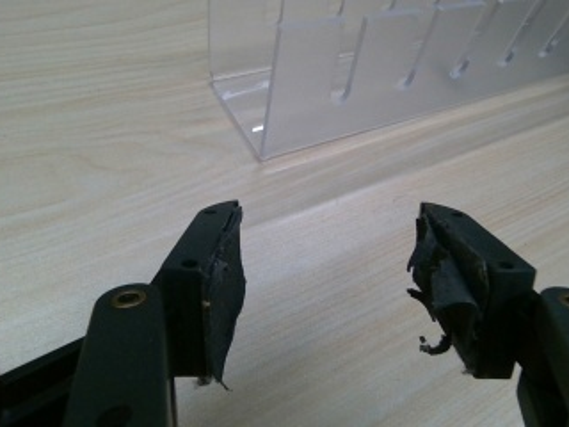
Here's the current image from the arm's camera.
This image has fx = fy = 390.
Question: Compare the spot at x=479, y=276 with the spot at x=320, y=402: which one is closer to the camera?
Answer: the spot at x=479, y=276

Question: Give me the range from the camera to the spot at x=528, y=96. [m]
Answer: about 0.264m

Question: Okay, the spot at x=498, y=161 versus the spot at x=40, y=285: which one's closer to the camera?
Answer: the spot at x=40, y=285

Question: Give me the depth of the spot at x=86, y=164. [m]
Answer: about 0.176m

